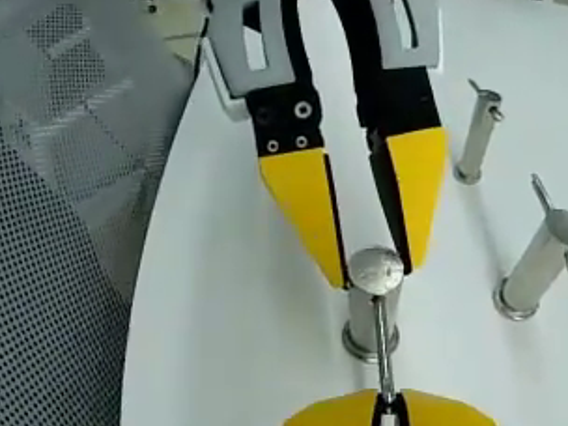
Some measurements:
The range from the camera to pixel (247, 146) is 10.9 inches.
The estimated distance from pixel (539, 152) to pixel (227, 245) is 8.8 inches.
The distance from the camera to pixel (535, 83) is 11.8 inches.
The distance from pixel (376, 219) to pixel (247, 146) is 4.3 inches.
From the viewpoint of this photo, pixel (454, 161) is 9.6 inches away.
